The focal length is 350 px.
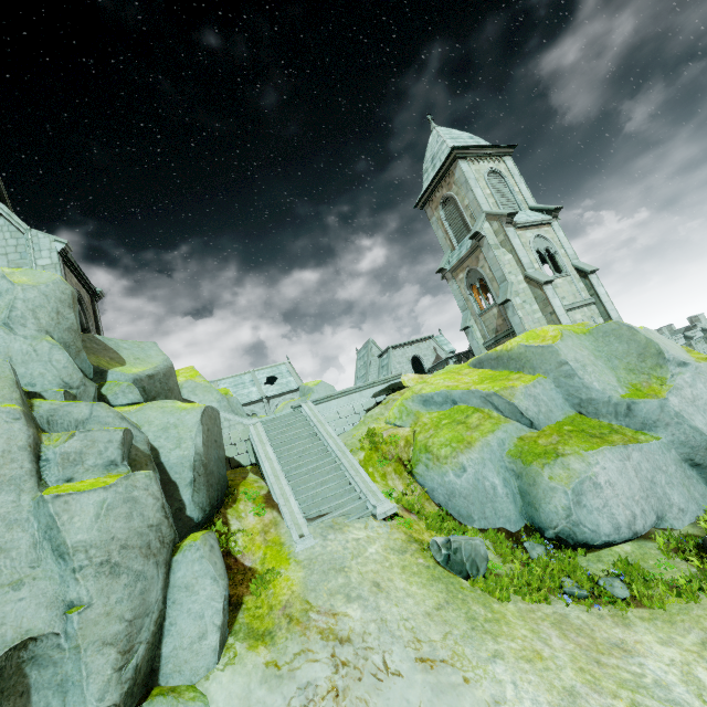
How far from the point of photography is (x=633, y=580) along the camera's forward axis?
900 cm

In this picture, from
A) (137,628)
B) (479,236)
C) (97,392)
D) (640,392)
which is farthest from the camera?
(479,236)

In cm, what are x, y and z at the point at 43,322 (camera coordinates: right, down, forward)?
(-845, -86, 964)

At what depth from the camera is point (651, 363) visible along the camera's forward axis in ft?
41.1

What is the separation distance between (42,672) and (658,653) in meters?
11.2

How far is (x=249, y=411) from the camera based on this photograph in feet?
167

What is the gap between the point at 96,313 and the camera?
18.2 m

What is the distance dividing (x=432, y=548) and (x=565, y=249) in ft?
70.8

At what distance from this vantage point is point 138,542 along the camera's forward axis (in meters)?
6.58

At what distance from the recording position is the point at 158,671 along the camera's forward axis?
6504mm

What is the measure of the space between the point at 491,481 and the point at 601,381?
576cm

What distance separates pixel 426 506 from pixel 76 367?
37.5 feet

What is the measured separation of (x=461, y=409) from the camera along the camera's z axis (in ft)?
47.9

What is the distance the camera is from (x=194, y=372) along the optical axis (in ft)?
81.2

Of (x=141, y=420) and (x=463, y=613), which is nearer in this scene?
(x=463, y=613)

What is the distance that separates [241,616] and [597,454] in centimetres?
1096

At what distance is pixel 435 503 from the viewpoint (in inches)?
488

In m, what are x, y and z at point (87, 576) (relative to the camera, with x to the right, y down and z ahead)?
(-4.40, 3.68, 5.85)

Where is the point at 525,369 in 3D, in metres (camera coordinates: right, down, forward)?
(7.32, 0.68, 15.05)

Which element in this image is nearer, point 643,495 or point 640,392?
point 643,495

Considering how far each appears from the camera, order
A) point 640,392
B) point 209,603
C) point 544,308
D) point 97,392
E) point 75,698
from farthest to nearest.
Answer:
point 544,308 → point 640,392 → point 97,392 → point 209,603 → point 75,698

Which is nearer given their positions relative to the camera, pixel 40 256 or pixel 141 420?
pixel 141 420

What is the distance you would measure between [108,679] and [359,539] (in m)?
5.97
